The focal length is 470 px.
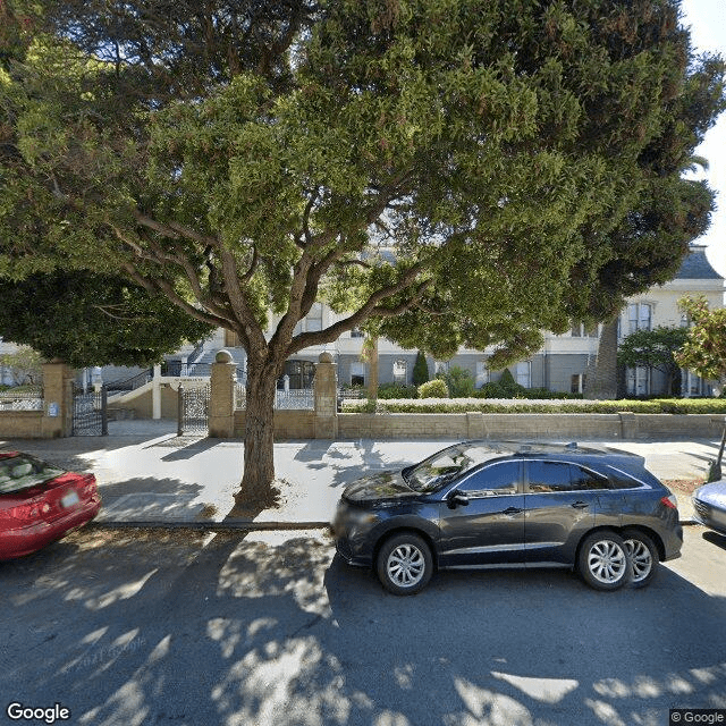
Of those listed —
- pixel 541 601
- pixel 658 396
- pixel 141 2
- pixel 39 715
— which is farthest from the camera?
pixel 658 396

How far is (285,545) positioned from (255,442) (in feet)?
7.21

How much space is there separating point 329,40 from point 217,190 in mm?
2485

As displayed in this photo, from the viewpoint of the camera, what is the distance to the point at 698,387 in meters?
27.4

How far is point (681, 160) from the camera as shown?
24.8 feet

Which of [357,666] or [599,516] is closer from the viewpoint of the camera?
[357,666]

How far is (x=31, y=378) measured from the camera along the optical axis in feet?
87.8

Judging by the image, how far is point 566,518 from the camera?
5398mm

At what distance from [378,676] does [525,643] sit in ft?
4.87

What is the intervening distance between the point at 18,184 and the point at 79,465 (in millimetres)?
7222

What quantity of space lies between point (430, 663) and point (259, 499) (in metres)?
4.82

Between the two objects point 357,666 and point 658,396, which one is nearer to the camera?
point 357,666

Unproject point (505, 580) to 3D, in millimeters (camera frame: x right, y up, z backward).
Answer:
(1731, -2642, -5672)

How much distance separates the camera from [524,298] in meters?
7.46

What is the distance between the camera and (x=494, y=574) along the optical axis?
5.82m

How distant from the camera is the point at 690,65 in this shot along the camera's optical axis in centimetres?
728

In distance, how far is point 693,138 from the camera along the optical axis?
24.1ft

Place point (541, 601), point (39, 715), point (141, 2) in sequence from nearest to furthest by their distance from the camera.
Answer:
point (39, 715), point (541, 601), point (141, 2)

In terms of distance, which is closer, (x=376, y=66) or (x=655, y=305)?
(x=376, y=66)

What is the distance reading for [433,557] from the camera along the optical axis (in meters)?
5.39

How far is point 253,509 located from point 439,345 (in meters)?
5.17

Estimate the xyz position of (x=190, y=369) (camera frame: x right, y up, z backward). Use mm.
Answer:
(-8984, -324, -24219)

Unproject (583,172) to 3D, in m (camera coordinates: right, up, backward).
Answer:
(2.84, 2.45, -6.00)
